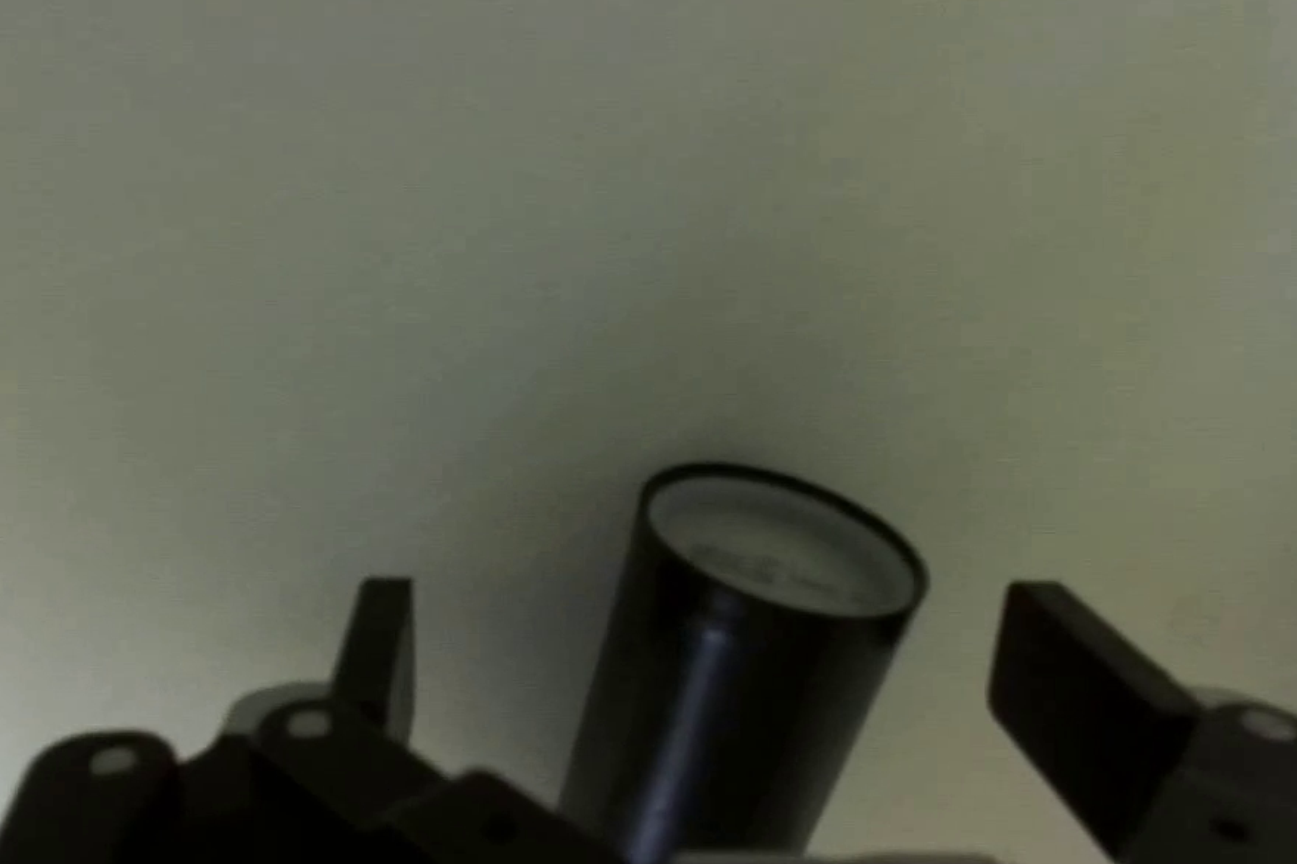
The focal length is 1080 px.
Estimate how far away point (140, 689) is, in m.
0.16
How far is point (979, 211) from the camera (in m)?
0.16
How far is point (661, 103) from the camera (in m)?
0.14
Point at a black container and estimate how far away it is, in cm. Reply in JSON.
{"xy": [727, 708], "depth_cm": 14.8}
